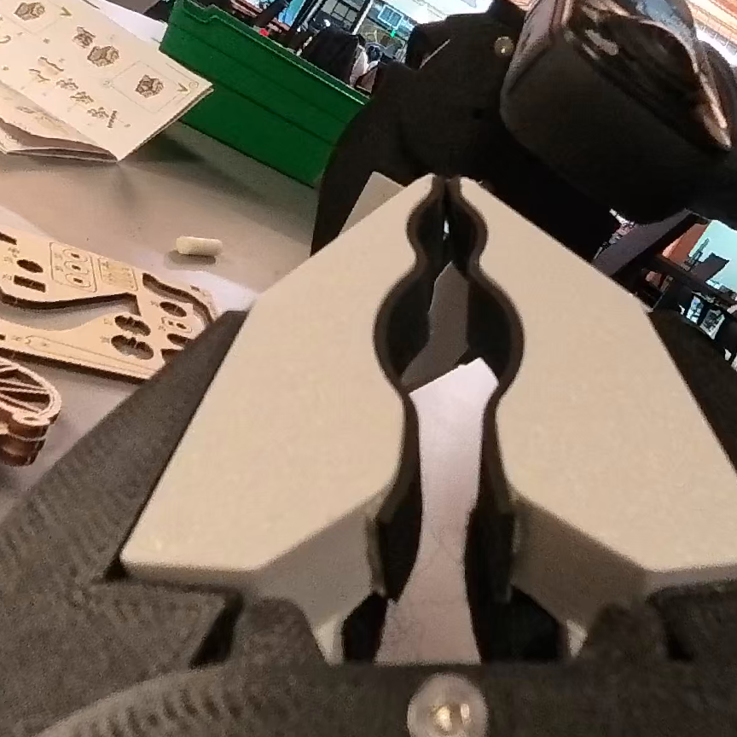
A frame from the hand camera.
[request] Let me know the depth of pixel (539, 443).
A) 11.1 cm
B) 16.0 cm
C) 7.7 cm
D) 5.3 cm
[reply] C
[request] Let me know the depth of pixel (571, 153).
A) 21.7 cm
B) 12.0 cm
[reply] B
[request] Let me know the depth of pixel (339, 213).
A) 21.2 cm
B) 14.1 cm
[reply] A
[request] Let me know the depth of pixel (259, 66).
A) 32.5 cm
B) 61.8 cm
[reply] B
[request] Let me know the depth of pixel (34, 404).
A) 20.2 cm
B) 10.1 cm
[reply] A
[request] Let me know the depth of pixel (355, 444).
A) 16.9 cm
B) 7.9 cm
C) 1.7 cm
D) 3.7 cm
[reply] B
